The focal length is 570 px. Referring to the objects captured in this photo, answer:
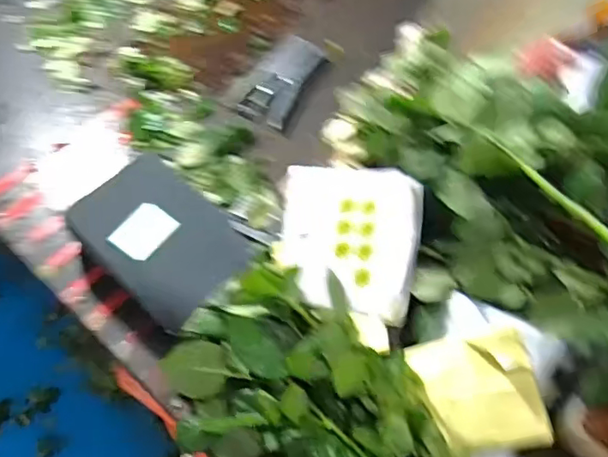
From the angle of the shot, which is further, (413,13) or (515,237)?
(413,13)

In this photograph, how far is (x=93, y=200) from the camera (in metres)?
0.704

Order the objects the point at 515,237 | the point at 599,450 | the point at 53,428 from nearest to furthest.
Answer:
the point at 599,450 < the point at 515,237 < the point at 53,428

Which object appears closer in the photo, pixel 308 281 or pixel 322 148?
pixel 308 281

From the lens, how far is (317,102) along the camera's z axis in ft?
2.855

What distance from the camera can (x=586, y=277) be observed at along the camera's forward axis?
0.624 meters

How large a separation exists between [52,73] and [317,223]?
52.8 centimetres

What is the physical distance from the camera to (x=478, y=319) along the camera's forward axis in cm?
66.0

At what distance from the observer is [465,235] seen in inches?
26.63

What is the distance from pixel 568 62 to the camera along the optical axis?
76.9 cm

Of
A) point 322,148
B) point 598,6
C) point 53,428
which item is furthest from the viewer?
point 53,428

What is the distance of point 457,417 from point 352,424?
138 mm

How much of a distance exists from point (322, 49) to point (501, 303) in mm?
512

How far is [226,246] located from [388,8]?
55.0cm

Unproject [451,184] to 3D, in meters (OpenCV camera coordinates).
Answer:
(0.170, -0.051, 0.672)

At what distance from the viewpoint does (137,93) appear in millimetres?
894

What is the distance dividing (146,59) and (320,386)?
62.6 centimetres

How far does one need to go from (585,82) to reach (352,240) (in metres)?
0.351

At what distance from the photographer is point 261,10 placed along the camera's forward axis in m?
1.005

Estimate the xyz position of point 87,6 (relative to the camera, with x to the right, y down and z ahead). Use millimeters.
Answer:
(-381, -390, 990)

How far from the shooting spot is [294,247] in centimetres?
72.4

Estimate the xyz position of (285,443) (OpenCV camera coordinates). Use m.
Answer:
(-0.018, 0.208, 0.556)
